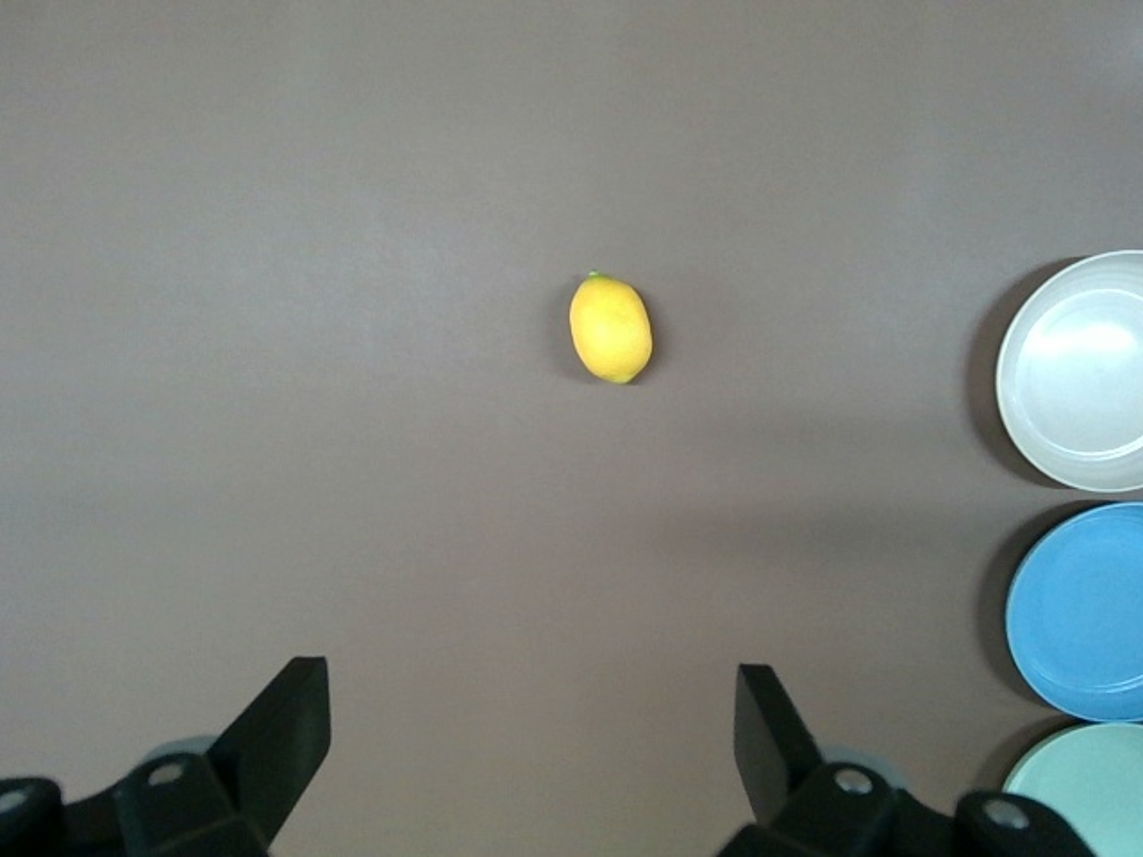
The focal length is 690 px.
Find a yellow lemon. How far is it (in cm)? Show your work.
Location: (611, 331)
Edge pixels: (570, 309), (653, 351)
Apparent size = sqrt((653 - 570)^2 + (351 - 309)^2) = 93 px
True size ≈ 7.4 cm
Depth = focal length * true size / apparent size = 690 * 7.4 / 93 = 54.9 cm
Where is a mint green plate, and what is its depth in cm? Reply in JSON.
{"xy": [1079, 797], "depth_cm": 60.9}
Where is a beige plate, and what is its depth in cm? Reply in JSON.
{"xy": [1077, 370], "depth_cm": 56.9}
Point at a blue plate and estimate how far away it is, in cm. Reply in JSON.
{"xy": [1079, 611], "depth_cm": 59.7}
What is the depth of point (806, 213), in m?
0.574
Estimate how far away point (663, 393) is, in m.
0.595
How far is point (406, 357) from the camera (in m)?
0.595
